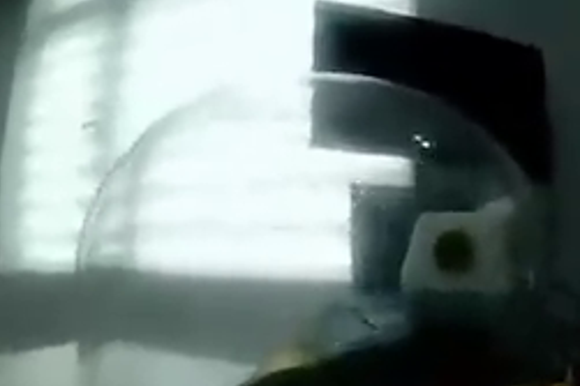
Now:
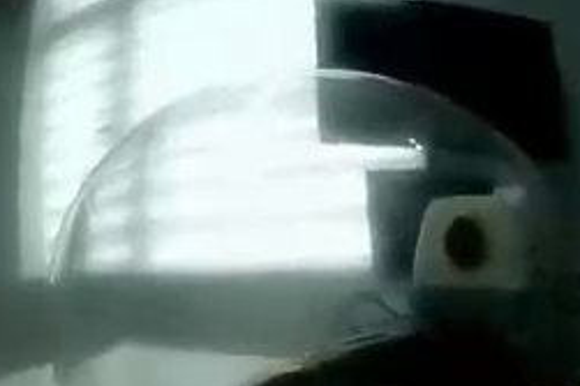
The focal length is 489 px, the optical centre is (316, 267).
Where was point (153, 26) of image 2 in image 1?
[151, 25]
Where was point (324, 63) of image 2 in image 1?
[323, 68]
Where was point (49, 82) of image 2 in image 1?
[41, 72]
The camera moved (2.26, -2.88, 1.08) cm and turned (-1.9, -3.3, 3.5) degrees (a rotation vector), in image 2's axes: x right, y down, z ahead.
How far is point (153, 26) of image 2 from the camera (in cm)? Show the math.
In image 1: (151, 25)
Lens distortion: too large to triangulate
Depth: about 169.9 cm
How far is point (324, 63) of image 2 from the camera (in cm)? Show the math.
In image 1: (323, 68)
Lens distortion: too large to triangulate
Depth: about 95.5 cm
